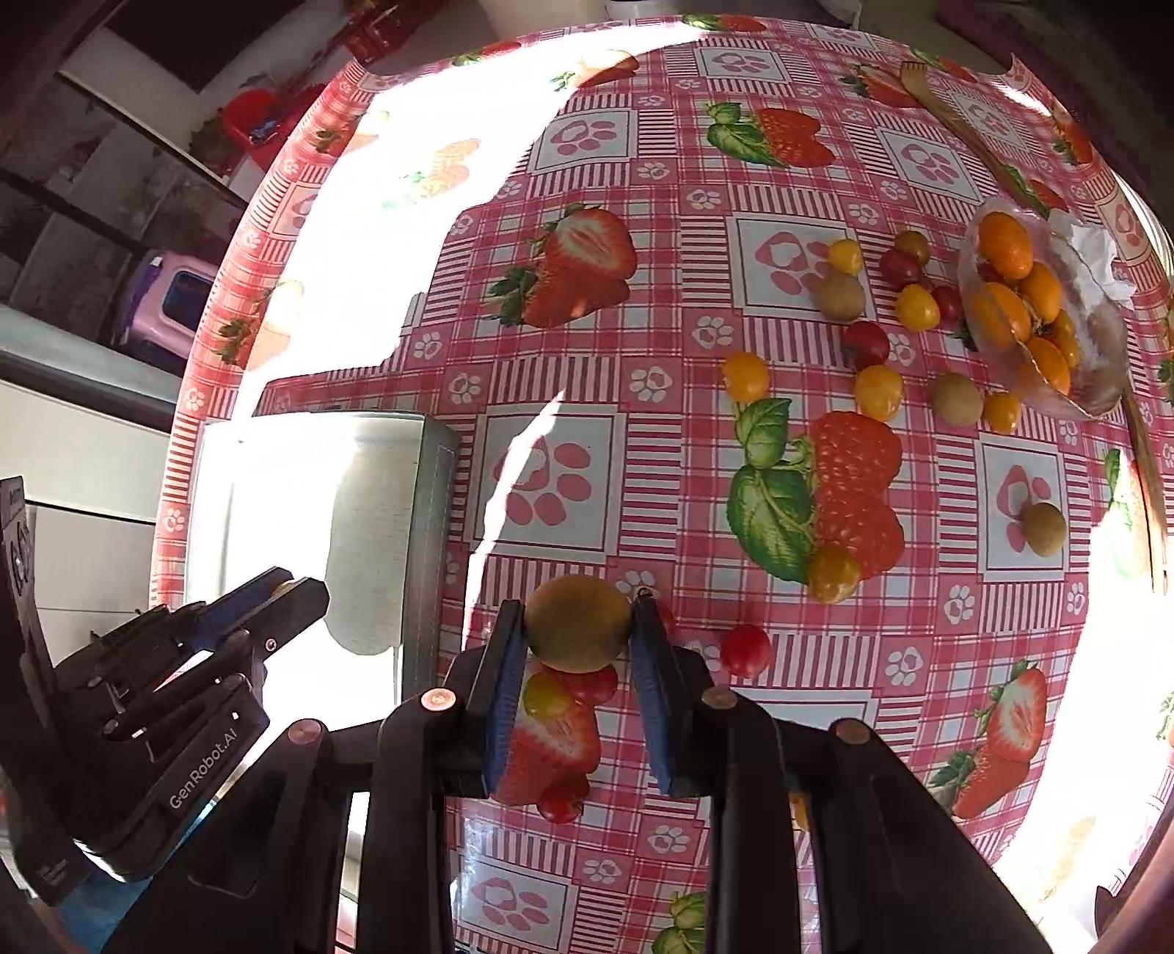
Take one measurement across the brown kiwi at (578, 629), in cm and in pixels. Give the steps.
Physical size ≈ 2.6 cm
Edges: (578, 574), (578, 673)
Size in the image = 673 - 574 = 99 px
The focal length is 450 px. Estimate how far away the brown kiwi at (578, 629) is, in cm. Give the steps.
Depth = focal length × physical size / size in the image = 450 × 2.6 / 99 = 11.8 cm
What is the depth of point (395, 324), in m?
0.25
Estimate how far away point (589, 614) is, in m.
0.11
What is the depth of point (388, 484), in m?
0.23
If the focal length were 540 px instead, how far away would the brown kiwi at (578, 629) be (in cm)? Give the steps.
Depth = focal length × physical size / size in the image = 540 × 2.6 / 99 = 14.2 cm
